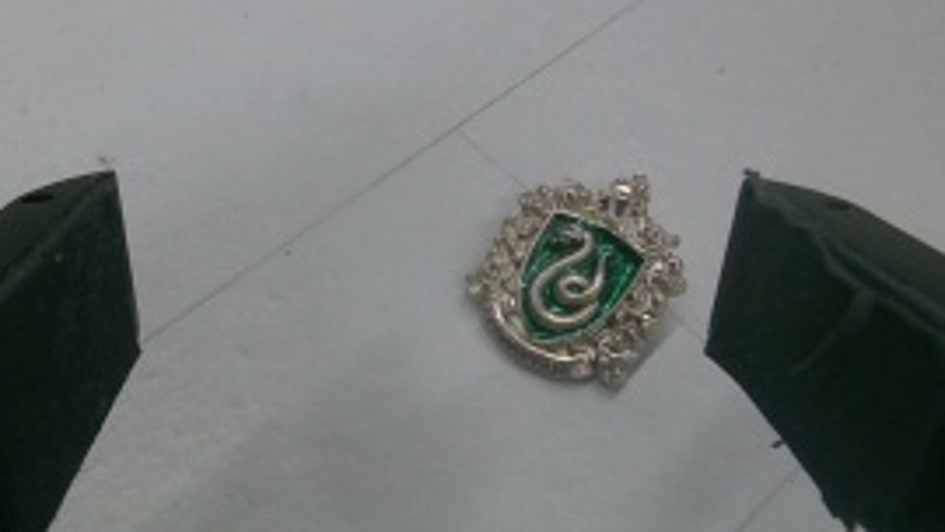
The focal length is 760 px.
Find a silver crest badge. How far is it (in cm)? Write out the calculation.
Pixel: (579, 278)
Endpoints: (524, 363), (645, 178)
Apparent size = √((645 − 524)² + (363 − 178)²) = 221 px
Real size ≈ 4.1 cm
Depth = focal length × real size ÷ apparent size = 760 × 4.1 ÷ 221 = 14.1 cm
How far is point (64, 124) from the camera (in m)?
0.17
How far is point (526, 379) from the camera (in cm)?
13.8
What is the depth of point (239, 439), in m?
0.14
